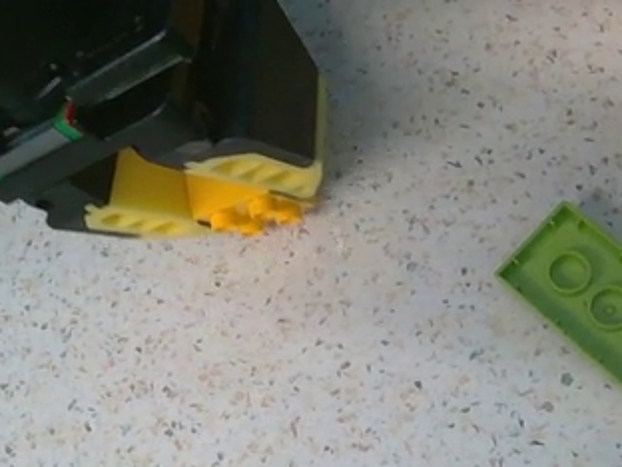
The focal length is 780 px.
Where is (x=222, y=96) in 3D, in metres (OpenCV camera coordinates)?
(-0.024, -0.036, 0.209)

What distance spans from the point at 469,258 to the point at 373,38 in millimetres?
92

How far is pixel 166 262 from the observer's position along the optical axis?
30.2 cm

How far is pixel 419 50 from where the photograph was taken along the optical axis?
0.287 meters

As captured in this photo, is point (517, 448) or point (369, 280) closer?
point (517, 448)

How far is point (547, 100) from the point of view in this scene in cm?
26.6

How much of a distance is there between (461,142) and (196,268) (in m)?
0.108

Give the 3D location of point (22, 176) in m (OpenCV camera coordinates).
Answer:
(-0.078, -0.015, 0.210)

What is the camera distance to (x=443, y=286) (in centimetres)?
26.2

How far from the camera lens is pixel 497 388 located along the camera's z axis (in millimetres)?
247

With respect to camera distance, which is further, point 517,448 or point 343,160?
point 343,160

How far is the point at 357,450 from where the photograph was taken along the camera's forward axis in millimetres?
257

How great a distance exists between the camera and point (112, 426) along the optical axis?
29.3 cm

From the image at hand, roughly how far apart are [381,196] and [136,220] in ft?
0.287

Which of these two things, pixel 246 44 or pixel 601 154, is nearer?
pixel 246 44

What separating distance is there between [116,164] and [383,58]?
0.370 feet

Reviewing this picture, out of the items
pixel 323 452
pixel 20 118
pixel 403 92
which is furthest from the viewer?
pixel 403 92

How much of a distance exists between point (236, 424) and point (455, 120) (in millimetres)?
132

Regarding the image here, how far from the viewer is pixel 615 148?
25.4 cm

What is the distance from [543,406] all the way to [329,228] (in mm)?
95

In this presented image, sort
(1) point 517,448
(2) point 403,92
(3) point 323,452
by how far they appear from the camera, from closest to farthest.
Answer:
(1) point 517,448, (3) point 323,452, (2) point 403,92

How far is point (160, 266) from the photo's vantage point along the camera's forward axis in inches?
11.93

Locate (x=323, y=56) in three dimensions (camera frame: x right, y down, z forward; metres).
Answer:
(0.005, -0.067, 0.301)
